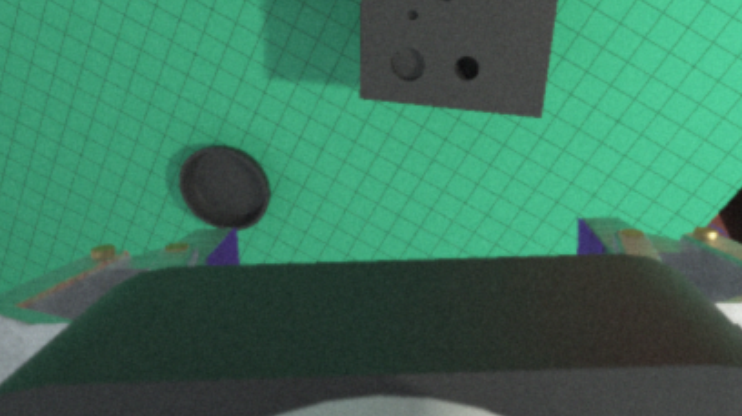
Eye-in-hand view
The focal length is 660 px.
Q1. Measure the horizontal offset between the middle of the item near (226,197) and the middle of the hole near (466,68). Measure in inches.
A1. 8.9

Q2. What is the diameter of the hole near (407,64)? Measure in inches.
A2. 0.8

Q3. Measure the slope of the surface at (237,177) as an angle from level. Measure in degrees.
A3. 0

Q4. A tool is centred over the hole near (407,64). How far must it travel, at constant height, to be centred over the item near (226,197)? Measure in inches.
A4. 7.9

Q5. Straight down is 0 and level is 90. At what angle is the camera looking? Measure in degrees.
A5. 33

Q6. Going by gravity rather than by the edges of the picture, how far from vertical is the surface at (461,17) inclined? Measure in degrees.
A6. 90

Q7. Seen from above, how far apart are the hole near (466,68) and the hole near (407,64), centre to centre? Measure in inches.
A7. 1.3

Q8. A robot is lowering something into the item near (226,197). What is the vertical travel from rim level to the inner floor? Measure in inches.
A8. 0.5

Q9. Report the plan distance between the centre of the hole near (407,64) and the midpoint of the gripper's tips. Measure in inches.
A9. 1.8

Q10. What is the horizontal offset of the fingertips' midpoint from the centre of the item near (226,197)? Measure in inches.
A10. 9.7

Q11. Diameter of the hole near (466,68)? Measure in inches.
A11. 0.6

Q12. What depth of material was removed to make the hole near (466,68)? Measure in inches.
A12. 0.9

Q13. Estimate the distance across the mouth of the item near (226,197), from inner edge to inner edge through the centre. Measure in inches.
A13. 2.6

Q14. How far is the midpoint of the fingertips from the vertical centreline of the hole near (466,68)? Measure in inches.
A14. 1.0

